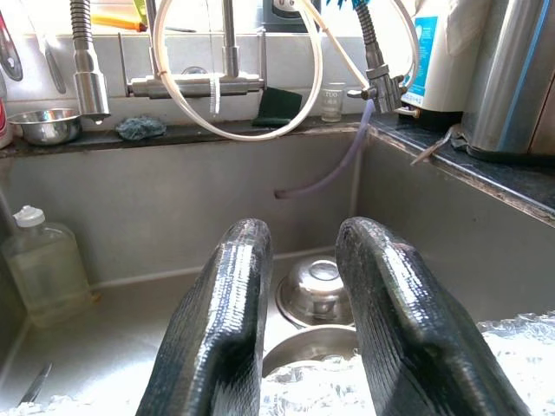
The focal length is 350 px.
Query: Assess if the point at (385, 285) is at a larger distance from the camera than the point at (427, 133). Reply YES or NO.
Result: NO
Query: what is distance between the point at (48, 198) and the point at (116, 256)
Report lengths in mm. A rough figure will do.
Result: 126
Query: depth from camera for the point at (48, 198)
Report lengths in mm. A rough figure will do.
Result: 467
